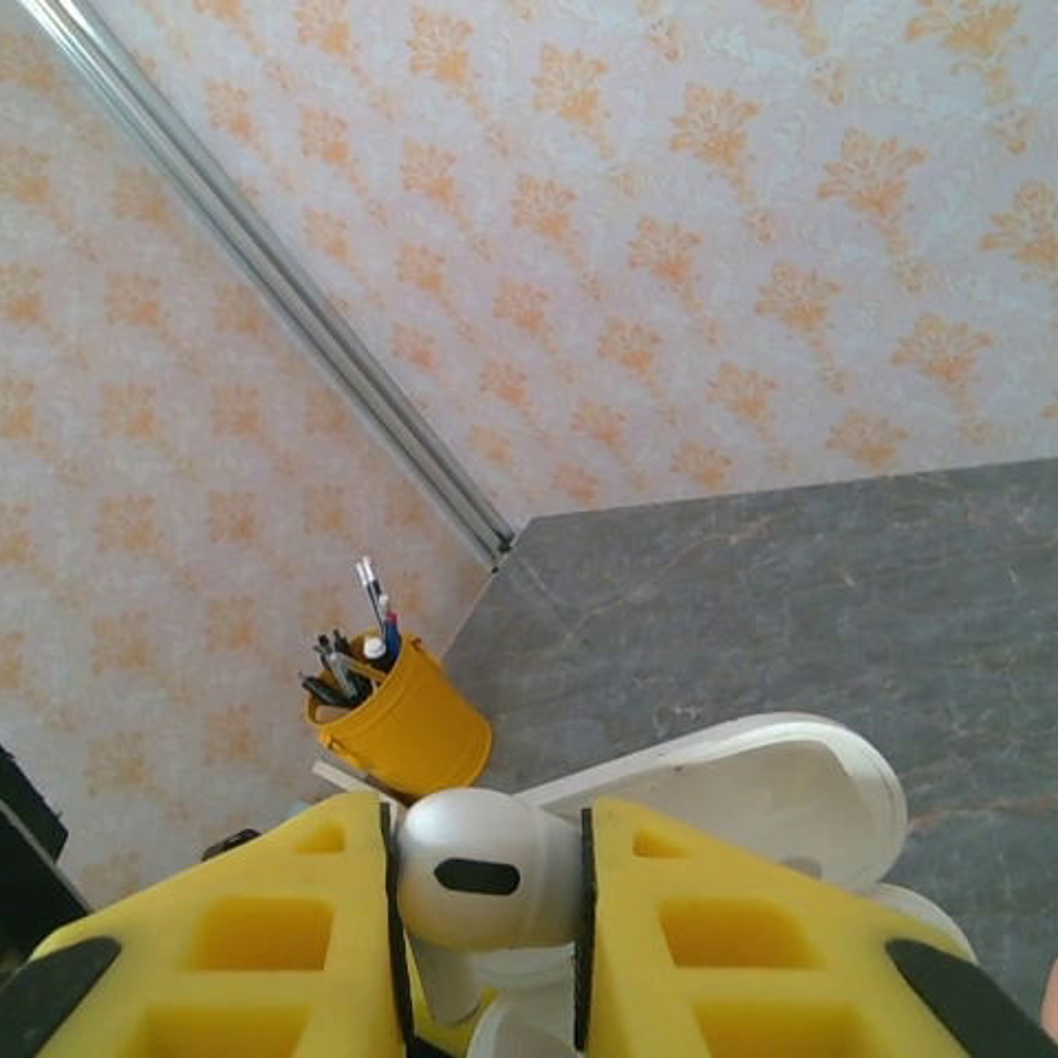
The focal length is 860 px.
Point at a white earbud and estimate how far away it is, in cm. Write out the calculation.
Pixel: (470, 849)
Endpoints: (487, 790), (487, 951)
Apparent span = 951 - 790 = 161 px
Physical span ≈ 1.5 cm
Distance = focal length * physical span / apparent span = 860 * 1.5 / 161 = 8.0 cm
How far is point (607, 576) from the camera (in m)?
0.75
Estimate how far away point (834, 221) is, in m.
0.52
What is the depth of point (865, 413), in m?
0.60
